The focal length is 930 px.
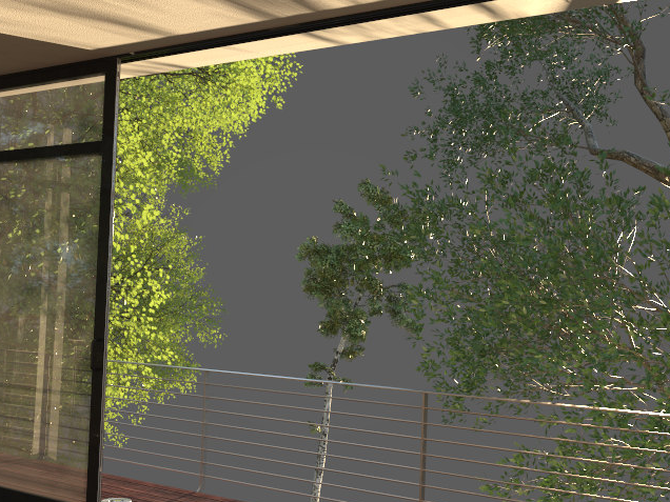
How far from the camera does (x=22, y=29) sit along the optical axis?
4194 millimetres

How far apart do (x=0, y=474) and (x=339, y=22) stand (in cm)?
326

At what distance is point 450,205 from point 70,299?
6759mm

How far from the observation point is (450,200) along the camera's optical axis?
1087 centimetres

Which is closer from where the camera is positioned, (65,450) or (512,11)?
(512,11)

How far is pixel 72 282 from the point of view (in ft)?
17.0

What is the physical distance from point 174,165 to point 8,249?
32.5 feet

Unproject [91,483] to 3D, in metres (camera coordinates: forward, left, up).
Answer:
(4.96, 1.27, -1.22)

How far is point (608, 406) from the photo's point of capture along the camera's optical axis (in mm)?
7022

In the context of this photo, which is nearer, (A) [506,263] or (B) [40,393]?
(B) [40,393]

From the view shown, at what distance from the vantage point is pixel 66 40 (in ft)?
14.8

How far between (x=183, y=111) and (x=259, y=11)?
8.02 metres

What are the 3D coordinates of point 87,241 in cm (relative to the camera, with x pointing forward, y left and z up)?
(511, 131, 5)

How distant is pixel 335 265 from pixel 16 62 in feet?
60.2

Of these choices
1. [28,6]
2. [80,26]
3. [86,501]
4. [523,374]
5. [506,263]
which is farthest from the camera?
[523,374]

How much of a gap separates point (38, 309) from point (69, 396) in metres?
0.55

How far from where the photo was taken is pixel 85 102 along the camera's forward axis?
520 centimetres

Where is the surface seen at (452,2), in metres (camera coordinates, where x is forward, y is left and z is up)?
(3.83, -0.49, 1.02)

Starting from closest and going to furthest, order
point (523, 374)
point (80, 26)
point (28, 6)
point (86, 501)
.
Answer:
point (28, 6)
point (80, 26)
point (86, 501)
point (523, 374)

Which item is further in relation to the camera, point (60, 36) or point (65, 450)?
point (65, 450)

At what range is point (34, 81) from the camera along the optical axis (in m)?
5.49

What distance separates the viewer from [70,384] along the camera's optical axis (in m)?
5.13

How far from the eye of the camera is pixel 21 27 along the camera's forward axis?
4140 millimetres
